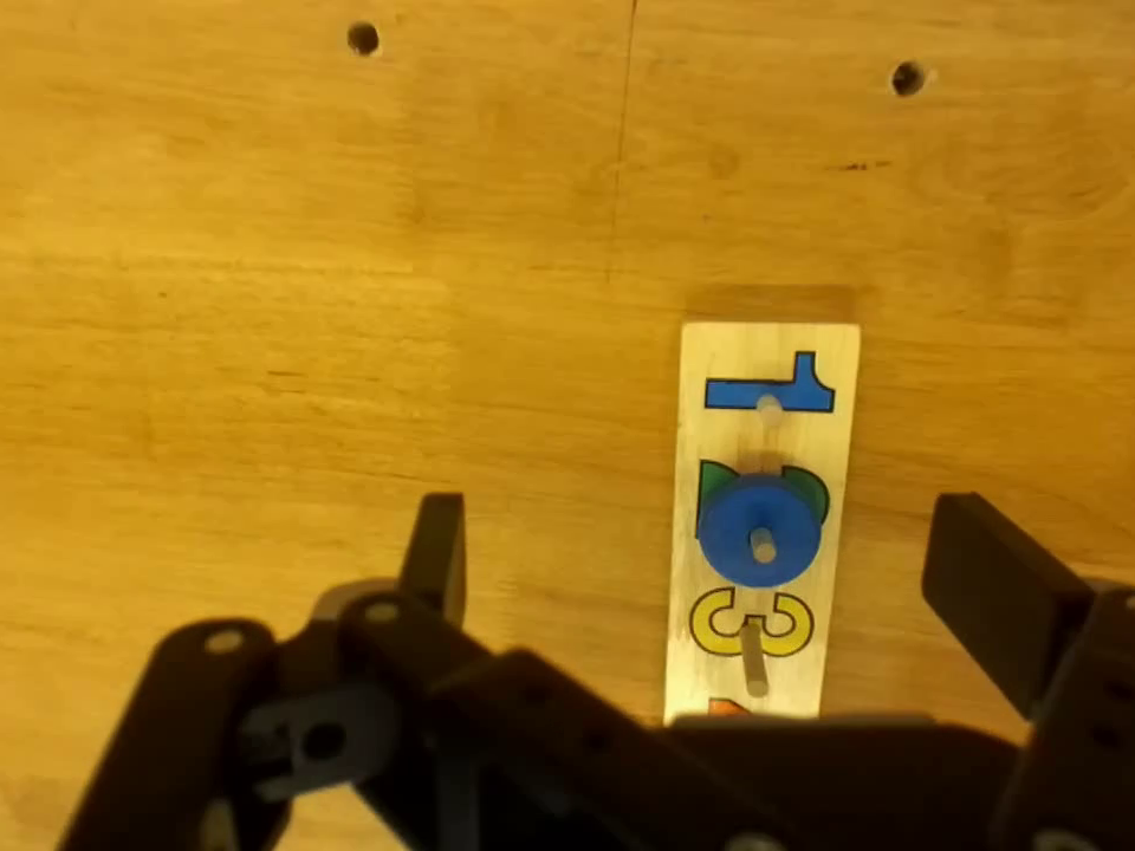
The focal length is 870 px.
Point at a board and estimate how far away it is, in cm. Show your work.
Position in the image: (767, 370)
Edge pixels: (673, 519), (840, 527)
Size in the image = sqrt((840 - 673)^2 + (527 - 519)^2) = 167 px
Physical size ≈ 5.5 cm
Distance = focal length * physical size / size in the image = 870 * 5.5 / 167 = 28.7 cm
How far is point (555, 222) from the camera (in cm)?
27.8
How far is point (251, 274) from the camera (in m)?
0.296
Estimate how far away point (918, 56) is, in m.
0.250
